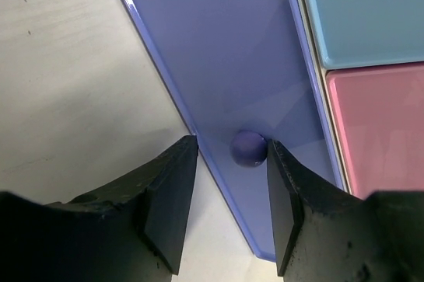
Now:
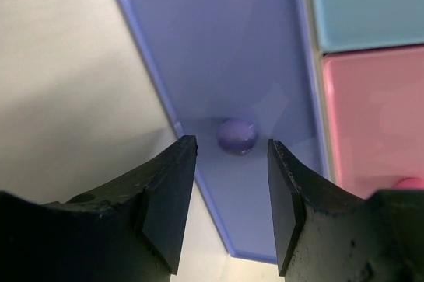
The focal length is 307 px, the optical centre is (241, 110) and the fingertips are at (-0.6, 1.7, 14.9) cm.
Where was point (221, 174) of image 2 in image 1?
[238, 178]
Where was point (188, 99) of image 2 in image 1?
[202, 107]
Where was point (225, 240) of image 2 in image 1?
[249, 241]
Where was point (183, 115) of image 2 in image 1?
[199, 122]
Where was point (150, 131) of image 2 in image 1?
[165, 134]
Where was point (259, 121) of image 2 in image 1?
[268, 128]
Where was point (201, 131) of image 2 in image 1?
[215, 138]
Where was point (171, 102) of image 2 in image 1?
[187, 109]
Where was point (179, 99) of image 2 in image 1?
[194, 107]
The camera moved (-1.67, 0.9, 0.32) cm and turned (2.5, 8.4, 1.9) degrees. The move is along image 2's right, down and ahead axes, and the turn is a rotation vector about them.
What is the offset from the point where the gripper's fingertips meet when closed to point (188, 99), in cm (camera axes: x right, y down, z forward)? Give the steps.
In image 1: (202, 107)
Lens distortion: small
With the camera's turn undone = (202, 107) rotated by (-2.5, -8.4, -1.9) degrees = (155, 123)
Disparity in x = 155 - 188 = -33 px
Pixels from centre = 155 - 241 = -86 px
Depth = (focal length × move right - pixels from centre × move ahead) / disparity = (307 × (-1.67) - (-86) × 0.32) / (-33) = (-512.69 - (-27.52)) / (-33) = -485.17 / (-33) = 14.7 cm
Right of the camera = (x - centre x) × depth / focal length = (188 - 241) × 14.7 / 307 = -2.5 cm
Down from the camera = (y - centre y) × depth / focal length = (99 - 110) × 14.7 / 307 = -0.5 cm
Offset = (right, down, depth) - fingertips = (-2.5, -0.5, 14.7) - (-0.6, 1.7, 14.9) = (-1.9, -2.2, -0.2) cm
Between the fingers? no
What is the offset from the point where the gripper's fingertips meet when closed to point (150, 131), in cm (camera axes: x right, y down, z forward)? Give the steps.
In image 1: (165, 134)
Lens distortion: small
With the camera's turn undone = (165, 134) rotated by (-2.5, -8.4, -1.9) degrees = (116, 152)
Disparity in x = 116 - 150 = -34 px
Pixels from centre = 116 - 241 = -125 px
Depth = (focal length × move right - pixels from centre × move ahead) / disparity = (307 × (-1.67) - (-125) × 0.32) / (-34) = (-512.69 - (-40)) / (-34) = -472.69 / (-34) = 13.9 cm
Right of the camera = (x - centre x) × depth / focal length = (150 - 241) × 13.9 / 307 = -4.1 cm
Down from the camera = (y - centre y) × depth / focal length = (131 - 110) × 13.9 / 307 = 1.0 cm
Offset = (right, down, depth) - fingertips = (-4.1, 1.0, 13.9) - (-0.6, 1.7, 14.9) = (-3.5, -0.7, -1.0) cm
Between the fingers? maybe
